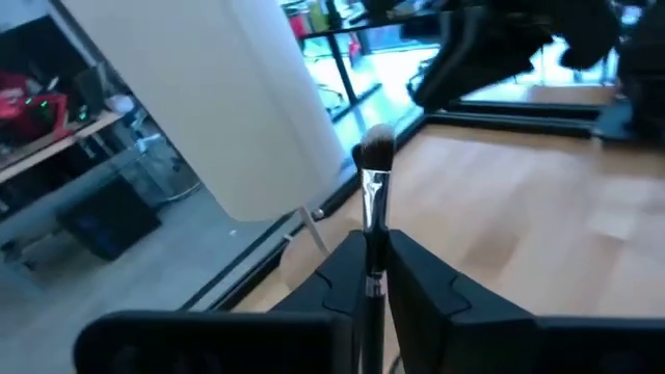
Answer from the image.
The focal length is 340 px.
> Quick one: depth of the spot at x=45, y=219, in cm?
272.6
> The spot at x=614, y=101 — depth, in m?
0.541
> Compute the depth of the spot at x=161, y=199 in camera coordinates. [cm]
339.6
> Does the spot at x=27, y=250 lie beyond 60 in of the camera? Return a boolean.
True
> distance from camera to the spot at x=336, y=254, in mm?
87
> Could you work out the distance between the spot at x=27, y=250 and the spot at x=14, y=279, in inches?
9.7
